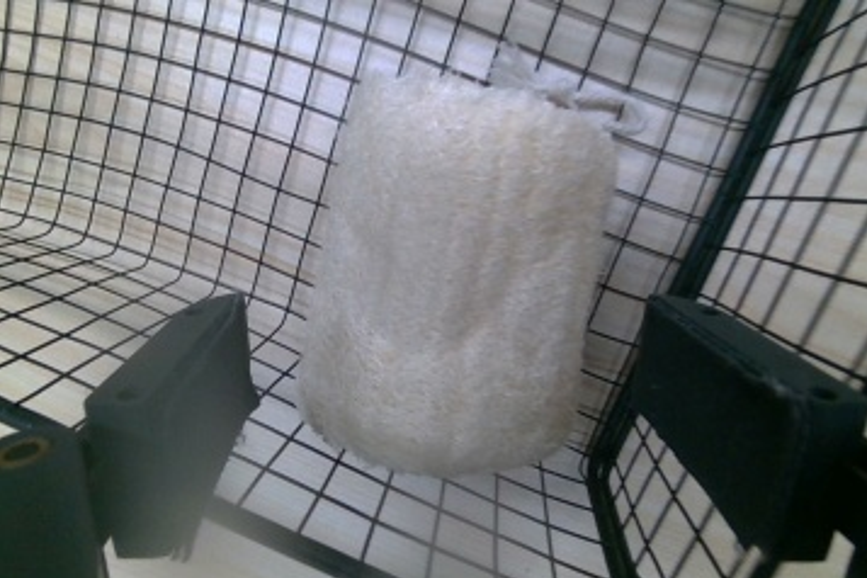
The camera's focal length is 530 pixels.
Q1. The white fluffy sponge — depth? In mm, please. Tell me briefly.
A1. 99 millimetres.

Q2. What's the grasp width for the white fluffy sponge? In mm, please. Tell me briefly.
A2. Something like 55 millimetres.

